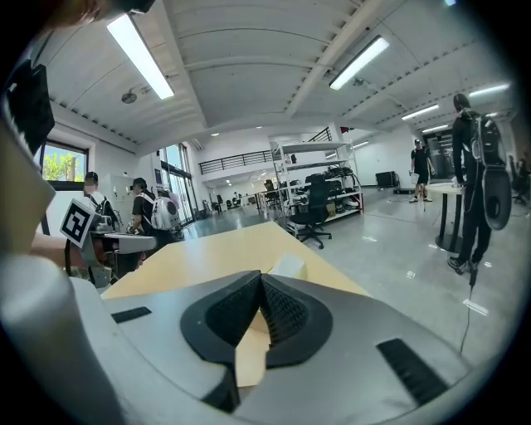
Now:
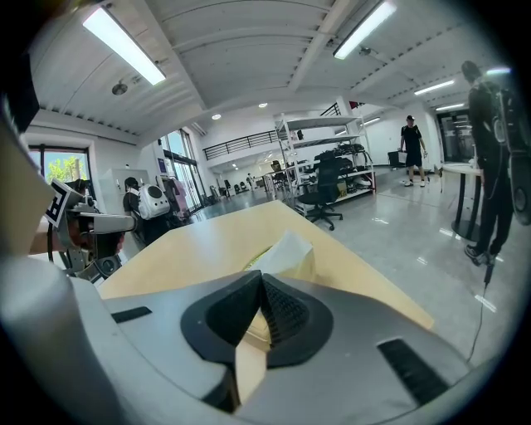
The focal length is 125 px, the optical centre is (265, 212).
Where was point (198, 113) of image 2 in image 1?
[200, 130]
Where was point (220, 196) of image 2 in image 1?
[212, 210]
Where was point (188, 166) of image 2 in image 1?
[183, 179]
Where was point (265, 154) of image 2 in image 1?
[259, 173]
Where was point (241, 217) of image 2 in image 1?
[237, 236]
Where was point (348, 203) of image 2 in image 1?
[337, 223]
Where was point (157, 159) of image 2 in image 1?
[154, 170]
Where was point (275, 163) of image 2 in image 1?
[268, 182]
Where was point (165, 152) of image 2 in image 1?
[162, 163]
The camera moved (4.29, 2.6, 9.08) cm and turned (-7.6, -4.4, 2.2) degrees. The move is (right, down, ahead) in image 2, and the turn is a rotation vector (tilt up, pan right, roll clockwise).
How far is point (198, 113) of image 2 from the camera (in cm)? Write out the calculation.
In image 1: (200, 130)
Lens distortion: too large to triangulate
Depth by eye ≈ 191.9 cm
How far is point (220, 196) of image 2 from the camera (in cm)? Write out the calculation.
In image 1: (212, 210)
Lens distortion: small
With the camera's turn undone = (212, 210) rotated by (7.6, 4.4, -2.2) degrees = (222, 195)
Disparity in x = 222 − 220 = 2 px, too small to triangulate
Depth by eye ≈ 507.2 cm
